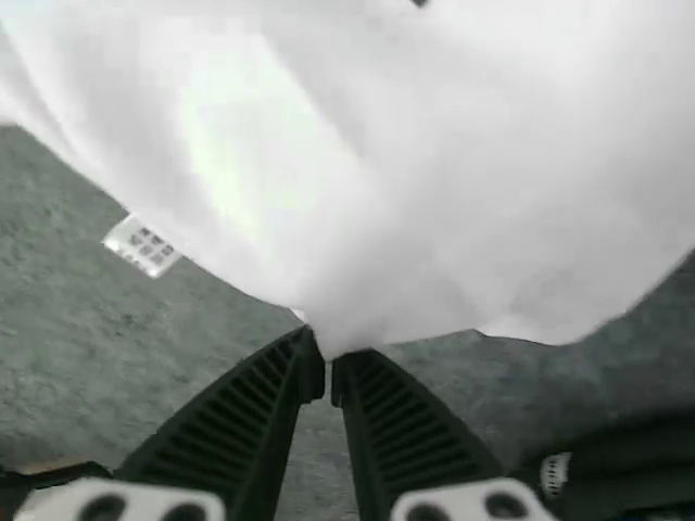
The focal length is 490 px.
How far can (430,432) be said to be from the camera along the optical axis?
0.09 metres

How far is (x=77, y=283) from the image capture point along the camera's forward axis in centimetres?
17.8

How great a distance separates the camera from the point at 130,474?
79mm

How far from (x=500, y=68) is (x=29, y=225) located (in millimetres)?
157

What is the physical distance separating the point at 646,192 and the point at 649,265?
2.4 cm

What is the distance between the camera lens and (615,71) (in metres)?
0.12

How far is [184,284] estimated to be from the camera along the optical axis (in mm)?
173

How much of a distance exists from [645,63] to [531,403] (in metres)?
0.12

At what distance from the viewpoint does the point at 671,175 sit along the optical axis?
0.13 meters

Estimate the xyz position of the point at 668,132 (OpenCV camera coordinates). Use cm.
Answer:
(7.9, -3.3, 12.6)

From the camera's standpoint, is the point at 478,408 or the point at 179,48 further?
the point at 478,408

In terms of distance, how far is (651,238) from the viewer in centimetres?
14.0

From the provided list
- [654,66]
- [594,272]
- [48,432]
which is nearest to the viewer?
[654,66]

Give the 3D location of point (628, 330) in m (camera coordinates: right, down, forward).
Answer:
(0.088, 0.023, 0.161)

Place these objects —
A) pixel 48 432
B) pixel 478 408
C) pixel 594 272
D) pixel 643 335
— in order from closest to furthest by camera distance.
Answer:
1. pixel 594 272
2. pixel 643 335
3. pixel 478 408
4. pixel 48 432

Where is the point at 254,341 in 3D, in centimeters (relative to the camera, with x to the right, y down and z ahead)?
(-3.9, 3.0, 18.4)

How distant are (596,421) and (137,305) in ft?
0.58

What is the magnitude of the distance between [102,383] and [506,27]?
202 mm

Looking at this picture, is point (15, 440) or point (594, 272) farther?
point (15, 440)

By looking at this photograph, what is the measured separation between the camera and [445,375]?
0.18m

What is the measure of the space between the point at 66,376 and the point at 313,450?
11.0cm

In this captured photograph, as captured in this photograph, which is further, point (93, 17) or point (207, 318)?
point (207, 318)

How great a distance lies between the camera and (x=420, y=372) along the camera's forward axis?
7.19 inches
